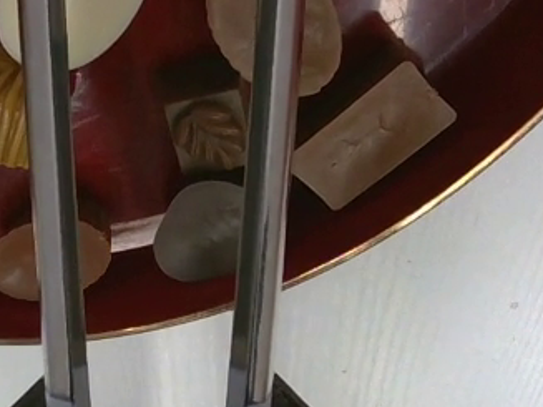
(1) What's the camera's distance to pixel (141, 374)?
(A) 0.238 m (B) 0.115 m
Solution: (A) 0.238 m
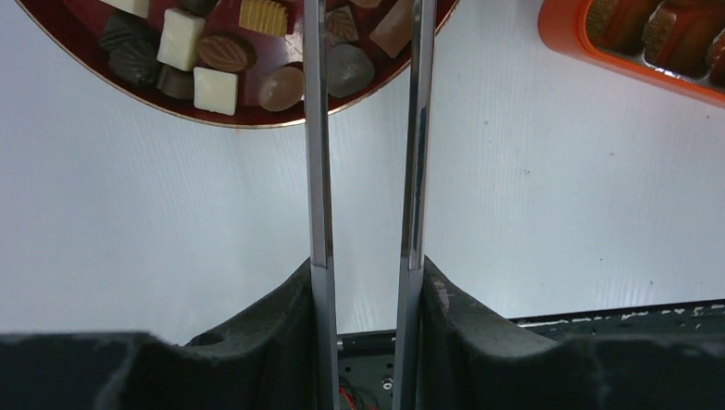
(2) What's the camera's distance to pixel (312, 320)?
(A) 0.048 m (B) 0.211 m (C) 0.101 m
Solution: (C) 0.101 m
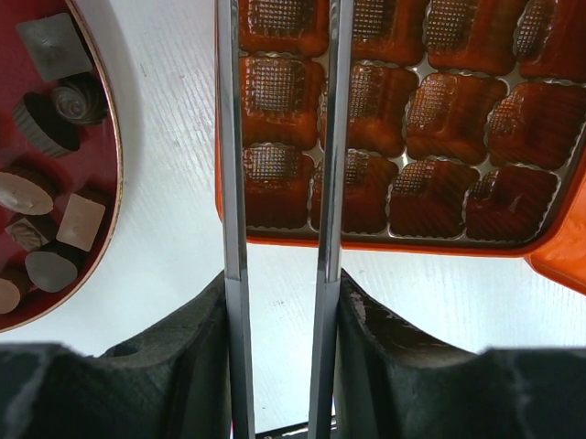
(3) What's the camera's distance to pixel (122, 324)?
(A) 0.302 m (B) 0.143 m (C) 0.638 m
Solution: (A) 0.302 m
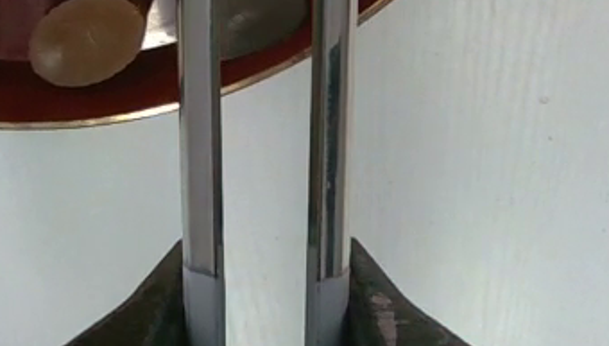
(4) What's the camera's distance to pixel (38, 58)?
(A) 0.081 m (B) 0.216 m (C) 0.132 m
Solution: (B) 0.216 m
